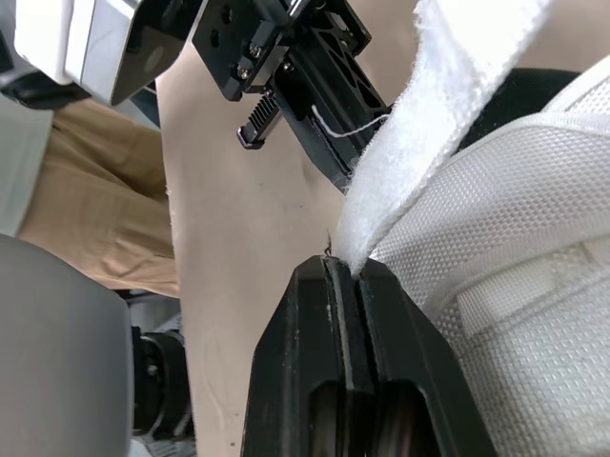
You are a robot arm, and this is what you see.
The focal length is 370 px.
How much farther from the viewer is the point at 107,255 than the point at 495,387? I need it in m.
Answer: Around 0.542 m.
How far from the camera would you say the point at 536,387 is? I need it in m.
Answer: Around 0.067 m.
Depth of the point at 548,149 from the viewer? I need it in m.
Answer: Around 0.089 m.
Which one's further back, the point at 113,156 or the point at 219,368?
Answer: The point at 113,156.
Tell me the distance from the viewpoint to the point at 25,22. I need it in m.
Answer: Around 0.097 m.
